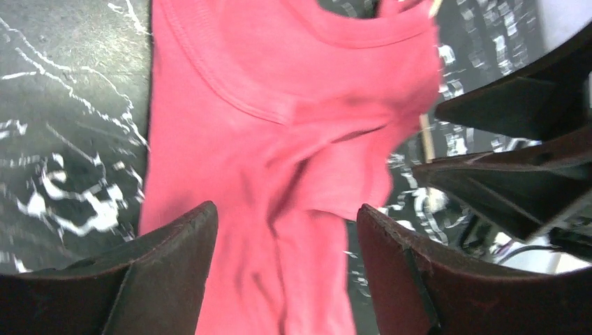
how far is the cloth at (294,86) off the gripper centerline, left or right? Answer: right 0.5cm
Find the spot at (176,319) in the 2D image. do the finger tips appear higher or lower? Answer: higher
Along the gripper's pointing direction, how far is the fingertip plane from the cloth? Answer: 9.5cm
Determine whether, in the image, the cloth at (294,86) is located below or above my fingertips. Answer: above
